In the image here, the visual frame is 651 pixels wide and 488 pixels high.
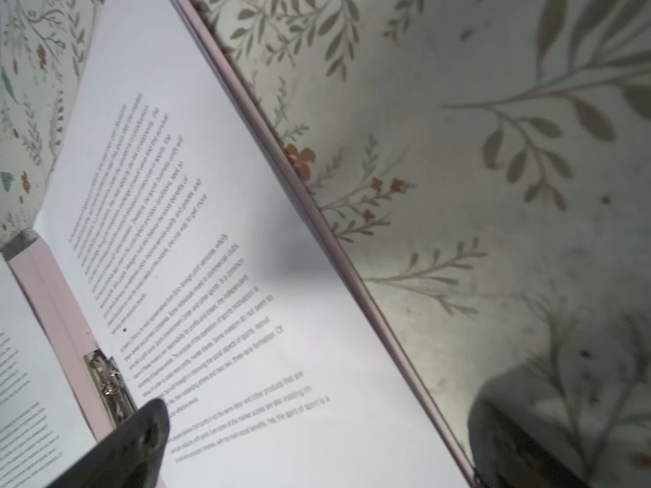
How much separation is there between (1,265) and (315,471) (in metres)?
0.329

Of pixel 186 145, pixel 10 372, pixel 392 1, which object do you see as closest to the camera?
pixel 392 1

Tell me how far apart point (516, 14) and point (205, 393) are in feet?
0.637

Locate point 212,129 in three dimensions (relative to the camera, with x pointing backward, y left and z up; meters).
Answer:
(-0.129, 0.049, 0.046)

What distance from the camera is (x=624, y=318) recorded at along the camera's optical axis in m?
0.073

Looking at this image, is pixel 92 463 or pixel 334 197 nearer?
pixel 92 463

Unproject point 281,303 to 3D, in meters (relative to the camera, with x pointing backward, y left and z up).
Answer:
(-0.126, 0.019, -0.024)

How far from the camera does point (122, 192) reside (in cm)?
17.3

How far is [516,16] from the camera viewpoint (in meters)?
0.073

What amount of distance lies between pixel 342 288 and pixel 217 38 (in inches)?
4.13

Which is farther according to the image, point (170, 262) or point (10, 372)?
point (10, 372)

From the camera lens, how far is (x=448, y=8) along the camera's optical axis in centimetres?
8.0

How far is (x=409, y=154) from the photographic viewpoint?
9.1 centimetres

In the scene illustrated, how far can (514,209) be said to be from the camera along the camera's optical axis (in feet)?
0.262

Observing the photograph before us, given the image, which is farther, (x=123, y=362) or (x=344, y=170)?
(x=123, y=362)

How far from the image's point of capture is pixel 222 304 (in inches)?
5.70

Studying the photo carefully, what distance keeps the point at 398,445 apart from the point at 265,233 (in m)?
0.090

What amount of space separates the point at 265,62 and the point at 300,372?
0.115 metres

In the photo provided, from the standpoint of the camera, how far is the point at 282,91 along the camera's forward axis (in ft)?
0.358

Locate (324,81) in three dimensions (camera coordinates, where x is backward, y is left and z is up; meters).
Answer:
(-0.101, 0.001, 0.051)

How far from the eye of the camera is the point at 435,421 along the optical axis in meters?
0.101

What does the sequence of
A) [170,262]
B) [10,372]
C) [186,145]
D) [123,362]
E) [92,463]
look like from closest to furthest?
[92,463] → [186,145] → [170,262] → [123,362] → [10,372]

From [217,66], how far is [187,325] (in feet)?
0.394
